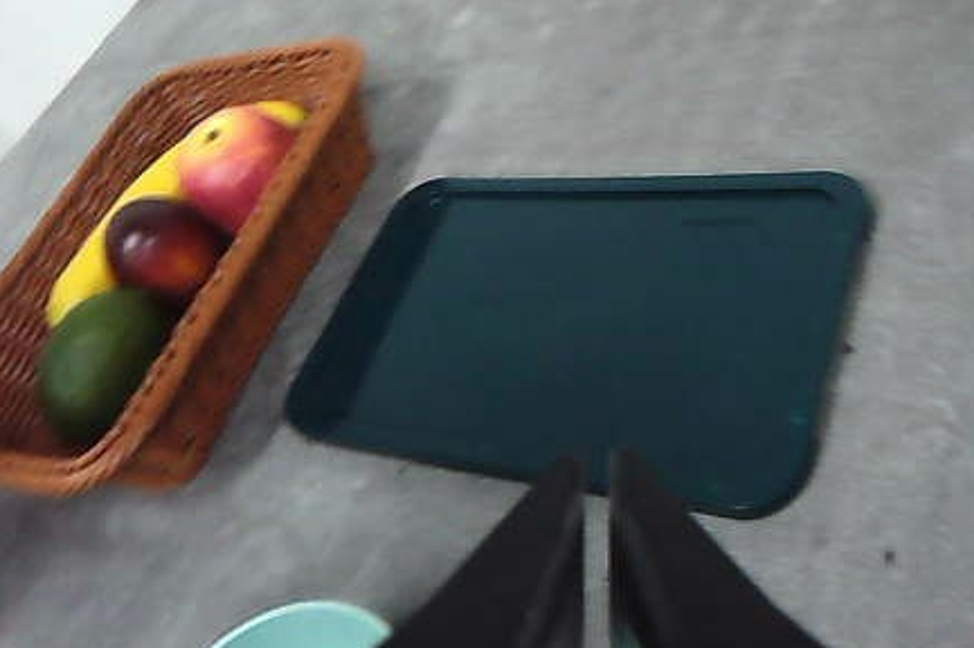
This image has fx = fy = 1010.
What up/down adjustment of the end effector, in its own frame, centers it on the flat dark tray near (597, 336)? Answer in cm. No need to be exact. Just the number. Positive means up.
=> -13
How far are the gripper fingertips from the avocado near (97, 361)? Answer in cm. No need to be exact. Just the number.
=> 44
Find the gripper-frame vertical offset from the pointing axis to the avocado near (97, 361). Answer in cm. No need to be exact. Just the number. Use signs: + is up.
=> -16
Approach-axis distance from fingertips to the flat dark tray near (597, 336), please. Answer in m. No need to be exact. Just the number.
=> 0.30
